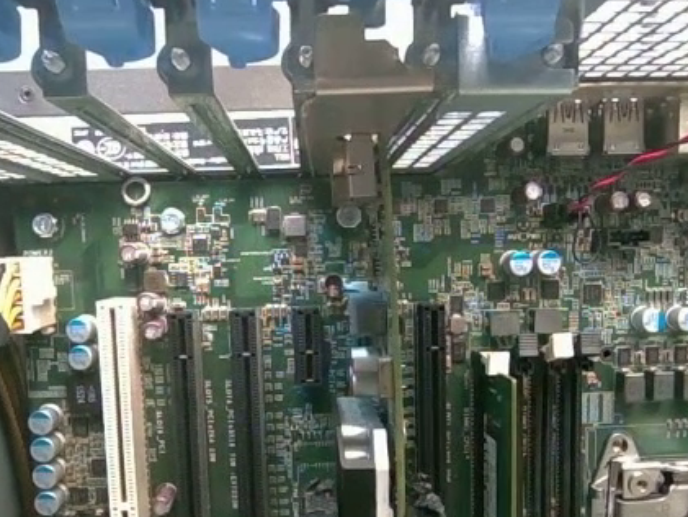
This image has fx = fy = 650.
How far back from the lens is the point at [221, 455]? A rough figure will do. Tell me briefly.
I'd estimate 215 mm.
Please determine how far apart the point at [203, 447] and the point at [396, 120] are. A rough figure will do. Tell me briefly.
Just about 136 mm.
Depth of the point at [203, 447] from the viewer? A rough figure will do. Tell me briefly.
Estimated at 213 mm.
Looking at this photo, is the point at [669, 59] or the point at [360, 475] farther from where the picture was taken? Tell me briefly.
The point at [669, 59] is farther.
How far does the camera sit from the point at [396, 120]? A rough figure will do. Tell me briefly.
The point at [396, 120] sits about 131 mm away.
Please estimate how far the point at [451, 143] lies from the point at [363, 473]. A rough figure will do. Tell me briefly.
Best guess: 82 mm.
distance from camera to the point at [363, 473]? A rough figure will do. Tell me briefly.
133 mm from the camera.
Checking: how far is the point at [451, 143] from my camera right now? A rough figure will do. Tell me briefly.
It's 161 mm away.
